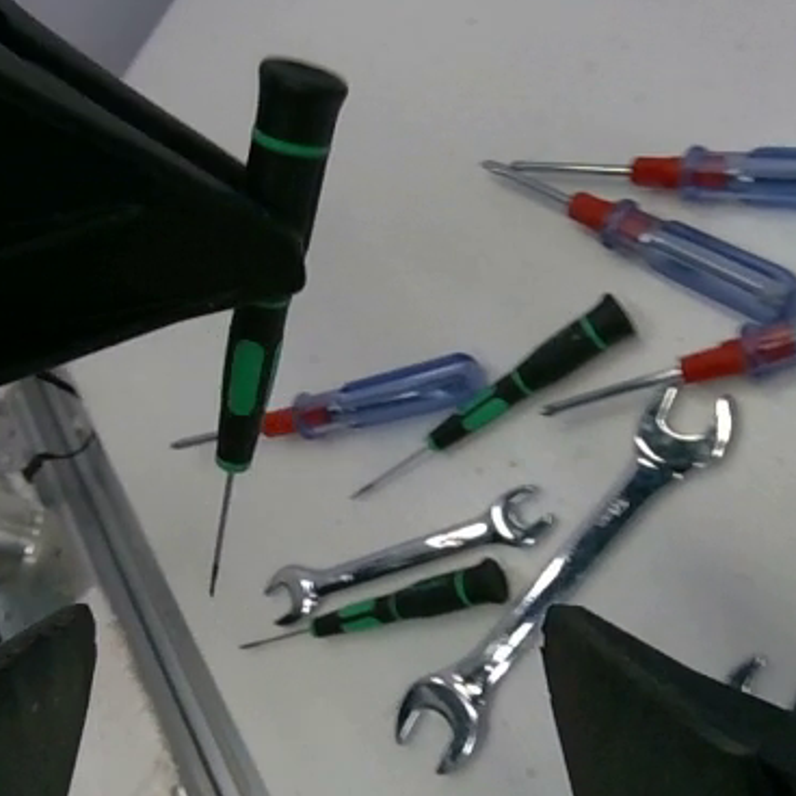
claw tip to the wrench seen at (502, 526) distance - 8.2 in
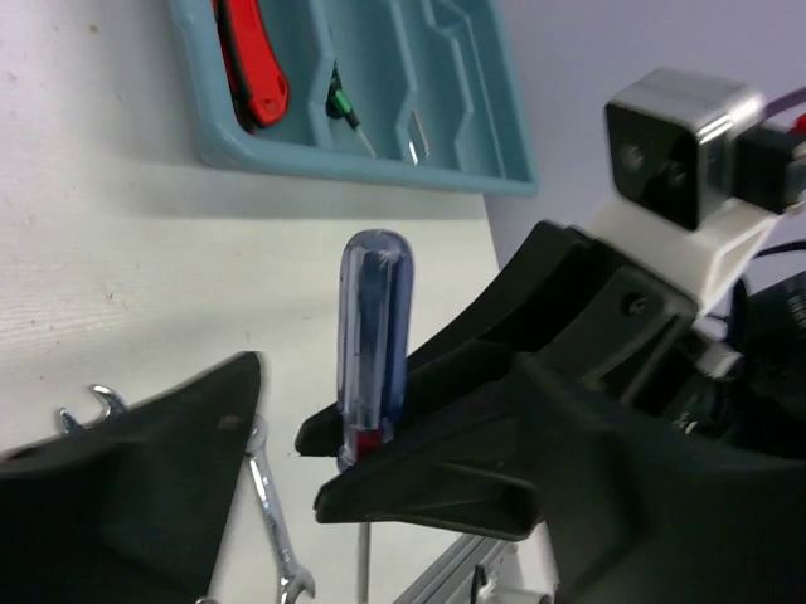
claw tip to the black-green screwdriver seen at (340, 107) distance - 15.1 in
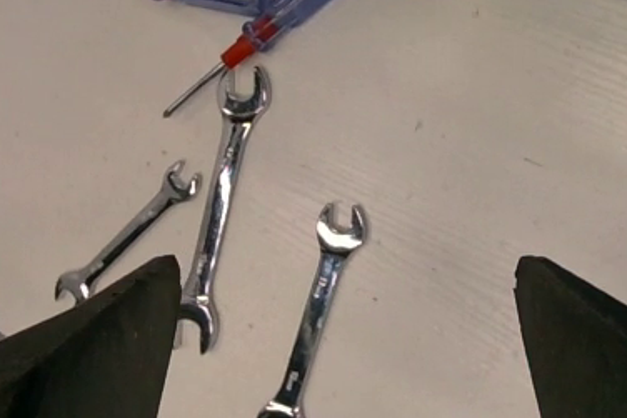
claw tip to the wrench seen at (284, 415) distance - 10.5 in
